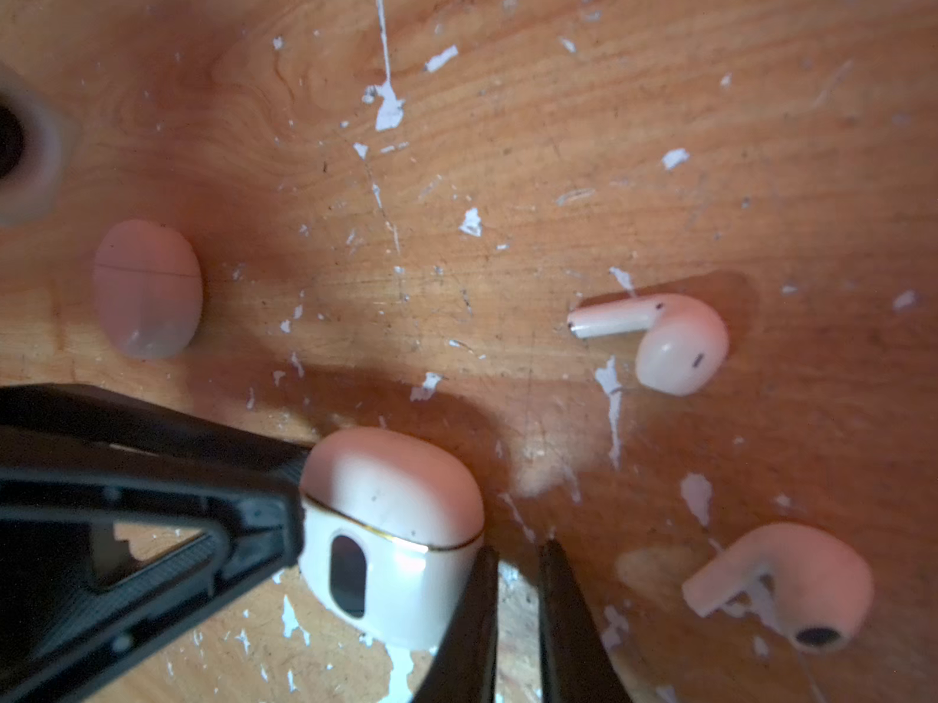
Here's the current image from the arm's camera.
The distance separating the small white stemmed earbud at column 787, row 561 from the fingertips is 5.5cm.
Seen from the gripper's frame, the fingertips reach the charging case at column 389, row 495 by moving 3.1cm left, 1.8cm up and 0.3cm forward.
